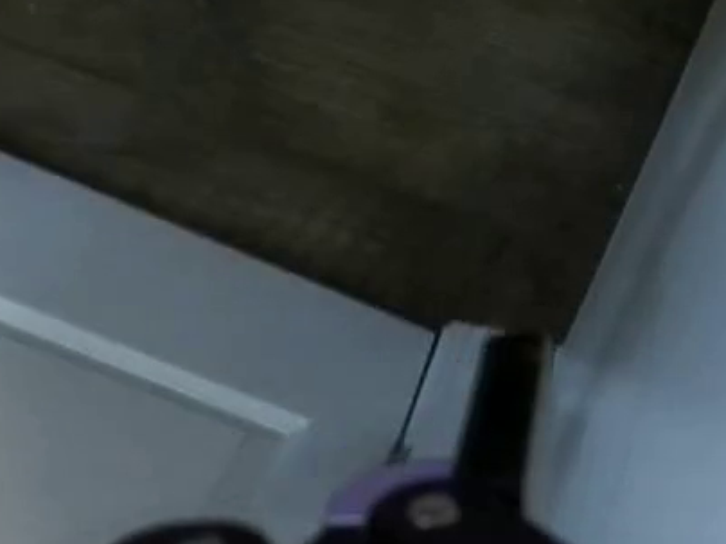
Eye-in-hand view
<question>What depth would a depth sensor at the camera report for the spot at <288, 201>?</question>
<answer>Close to 1.29 m.</answer>
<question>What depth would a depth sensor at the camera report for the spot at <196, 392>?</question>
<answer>Close to 1.20 m.</answer>
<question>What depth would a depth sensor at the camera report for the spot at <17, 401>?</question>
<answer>Close to 1.14 m.</answer>
